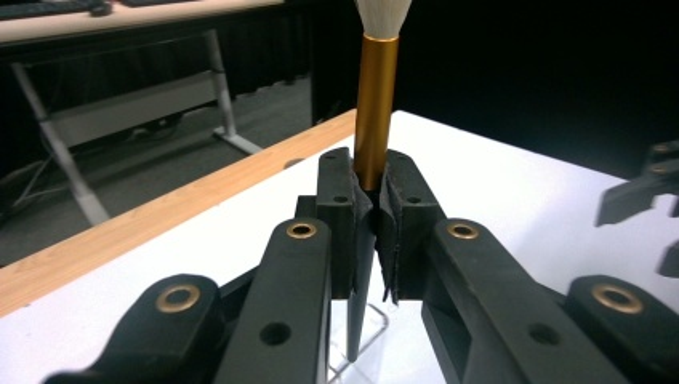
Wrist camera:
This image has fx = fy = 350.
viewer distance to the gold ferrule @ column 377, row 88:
9 cm
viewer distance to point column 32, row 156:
156 cm
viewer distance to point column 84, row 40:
88 cm
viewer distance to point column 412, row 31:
124 cm
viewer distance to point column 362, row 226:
10 cm
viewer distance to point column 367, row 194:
11 cm
